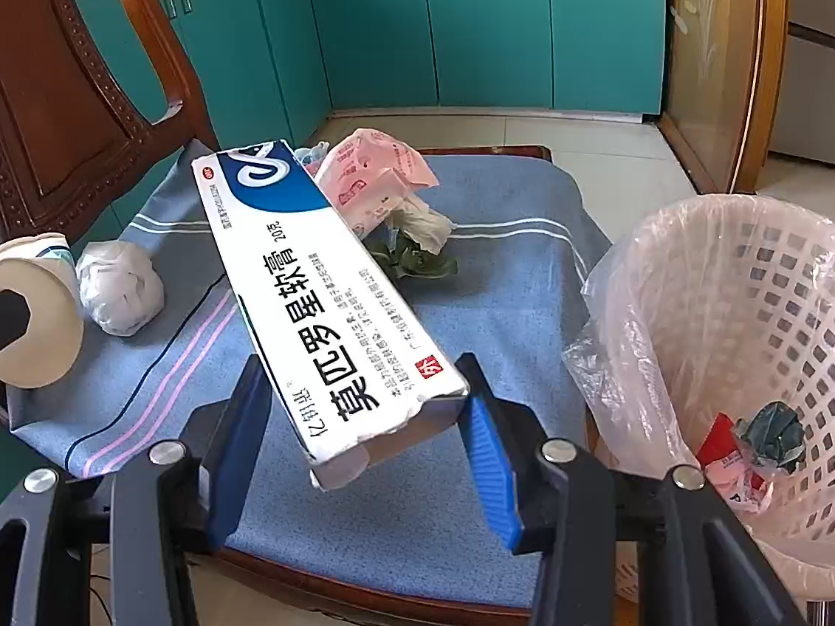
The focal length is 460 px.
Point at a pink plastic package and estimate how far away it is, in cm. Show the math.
Pixel: (370, 173)
Edge pixels: (346, 138), (396, 207)
Size in the image = sqrt((396 - 346)**2 + (207 - 138)**2) = 85 px
Actual size ~ 5.8 cm
Depth = focal length * actual size / size in the image = 460 * 5.8 / 85 = 31.4 cm
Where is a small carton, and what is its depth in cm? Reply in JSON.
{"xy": [365, 386], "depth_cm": 10.2}
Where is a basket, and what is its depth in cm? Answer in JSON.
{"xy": [734, 303], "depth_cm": 27.3}
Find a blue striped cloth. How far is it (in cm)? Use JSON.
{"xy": [407, 529], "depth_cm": 17.9}
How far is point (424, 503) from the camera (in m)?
0.189
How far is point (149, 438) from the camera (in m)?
0.240
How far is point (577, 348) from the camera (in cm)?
20.4
